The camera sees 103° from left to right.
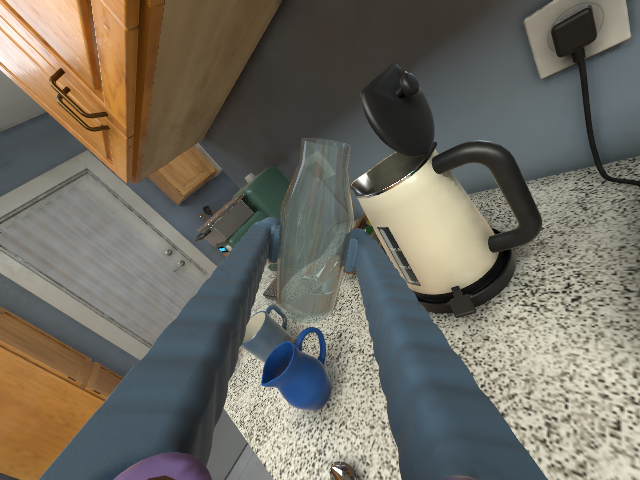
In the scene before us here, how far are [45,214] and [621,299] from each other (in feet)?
10.251

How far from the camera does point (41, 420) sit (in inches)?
59.02

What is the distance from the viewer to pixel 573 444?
0.215 meters

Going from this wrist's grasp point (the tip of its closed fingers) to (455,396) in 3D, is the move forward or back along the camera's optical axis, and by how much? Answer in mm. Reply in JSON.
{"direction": "back", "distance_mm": 230}

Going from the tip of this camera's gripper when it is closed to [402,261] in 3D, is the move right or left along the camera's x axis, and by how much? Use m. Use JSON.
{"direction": "right", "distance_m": 0.129}

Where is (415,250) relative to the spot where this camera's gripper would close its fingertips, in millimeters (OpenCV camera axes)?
(138, 10, 42)

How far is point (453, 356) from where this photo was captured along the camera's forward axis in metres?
0.091

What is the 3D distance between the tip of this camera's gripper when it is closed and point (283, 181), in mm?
470

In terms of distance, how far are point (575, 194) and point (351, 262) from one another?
0.391 m

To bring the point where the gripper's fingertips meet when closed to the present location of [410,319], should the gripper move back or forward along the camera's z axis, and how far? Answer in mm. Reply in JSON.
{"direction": "back", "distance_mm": 187}

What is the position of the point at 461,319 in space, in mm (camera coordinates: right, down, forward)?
(199, 112, 357)

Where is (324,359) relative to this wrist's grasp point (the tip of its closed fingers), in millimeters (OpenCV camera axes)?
(15, 194, 118)

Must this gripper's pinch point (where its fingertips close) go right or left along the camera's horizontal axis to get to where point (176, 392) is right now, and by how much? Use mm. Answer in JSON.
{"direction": "left", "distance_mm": 27}

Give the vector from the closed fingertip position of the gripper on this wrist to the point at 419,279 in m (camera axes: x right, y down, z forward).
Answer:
(0.154, 0.054, 0.071)

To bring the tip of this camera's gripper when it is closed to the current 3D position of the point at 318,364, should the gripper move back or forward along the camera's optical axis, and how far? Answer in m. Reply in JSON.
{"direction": "forward", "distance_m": 0.093}

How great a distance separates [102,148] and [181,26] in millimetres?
539

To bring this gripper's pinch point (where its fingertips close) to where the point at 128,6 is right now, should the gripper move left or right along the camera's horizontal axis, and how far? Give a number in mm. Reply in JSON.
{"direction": "left", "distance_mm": 197}

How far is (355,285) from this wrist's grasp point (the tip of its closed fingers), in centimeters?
29.8

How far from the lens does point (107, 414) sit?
54 mm

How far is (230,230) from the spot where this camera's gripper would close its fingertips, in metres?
0.395
